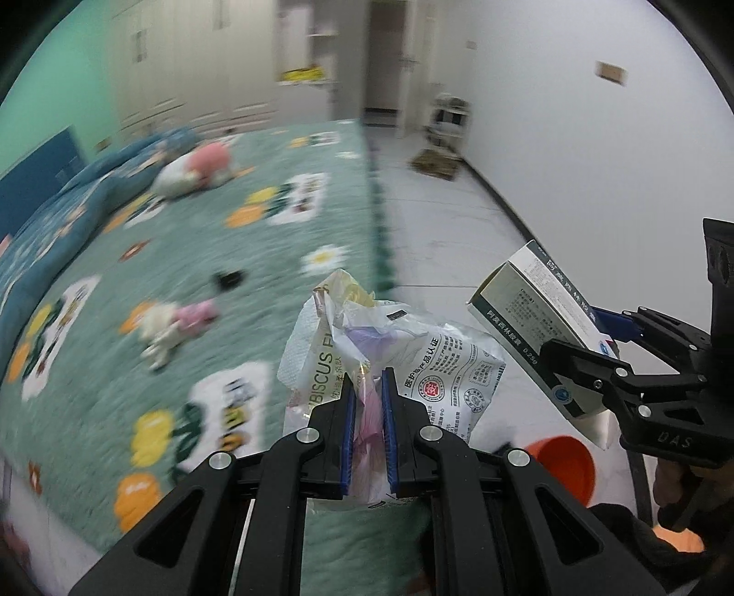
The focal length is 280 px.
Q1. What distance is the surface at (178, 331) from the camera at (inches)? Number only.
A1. 12.5

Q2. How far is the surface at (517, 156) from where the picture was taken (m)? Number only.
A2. 1.418

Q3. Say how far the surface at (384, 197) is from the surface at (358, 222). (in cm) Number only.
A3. 131.4

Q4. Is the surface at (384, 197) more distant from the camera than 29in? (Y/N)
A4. Y

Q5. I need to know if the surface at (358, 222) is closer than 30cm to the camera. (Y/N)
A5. N

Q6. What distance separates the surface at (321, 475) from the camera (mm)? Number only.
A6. 65

